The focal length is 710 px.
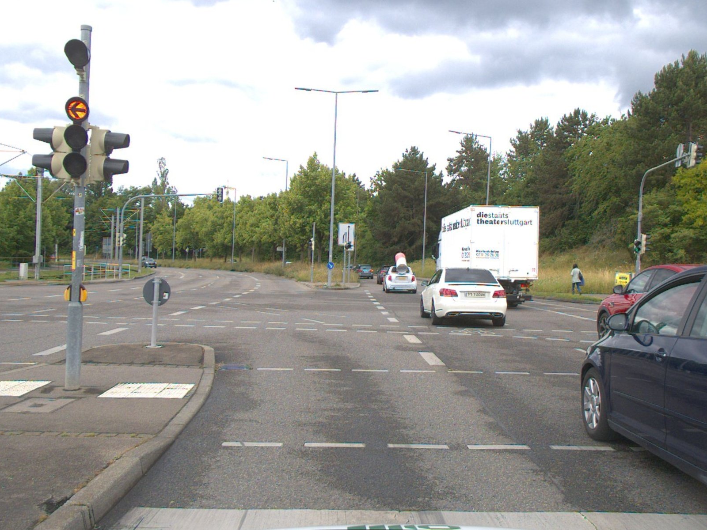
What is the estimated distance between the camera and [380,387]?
8.86 metres

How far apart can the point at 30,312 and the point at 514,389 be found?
16.0 m

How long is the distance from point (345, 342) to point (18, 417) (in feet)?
24.4

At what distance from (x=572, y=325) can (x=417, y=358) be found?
28.8 feet

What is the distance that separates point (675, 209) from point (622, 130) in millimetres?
10830

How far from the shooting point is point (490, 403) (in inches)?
312

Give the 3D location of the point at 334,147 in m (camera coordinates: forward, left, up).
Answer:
(42.67, 1.13, 6.69)

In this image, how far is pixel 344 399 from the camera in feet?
26.3

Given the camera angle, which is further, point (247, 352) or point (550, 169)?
point (550, 169)

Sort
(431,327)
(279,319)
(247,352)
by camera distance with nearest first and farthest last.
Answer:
(247,352) < (431,327) < (279,319)

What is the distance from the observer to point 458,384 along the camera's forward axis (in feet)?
29.6

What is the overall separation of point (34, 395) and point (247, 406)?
2303 mm

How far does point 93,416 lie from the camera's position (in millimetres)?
6796

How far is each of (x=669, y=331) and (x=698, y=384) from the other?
76 centimetres

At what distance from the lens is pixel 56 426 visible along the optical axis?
6369mm

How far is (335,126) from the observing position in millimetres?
42619

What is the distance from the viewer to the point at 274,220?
7695cm

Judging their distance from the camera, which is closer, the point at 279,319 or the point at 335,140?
the point at 279,319

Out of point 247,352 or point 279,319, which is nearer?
point 247,352

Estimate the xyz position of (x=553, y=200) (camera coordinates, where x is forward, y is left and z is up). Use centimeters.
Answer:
(6967, -1957, 603)

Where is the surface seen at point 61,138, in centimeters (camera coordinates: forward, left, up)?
(788, 320, 132)

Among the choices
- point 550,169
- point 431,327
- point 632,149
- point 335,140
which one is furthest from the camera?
point 550,169

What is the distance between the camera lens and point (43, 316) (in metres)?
18.7
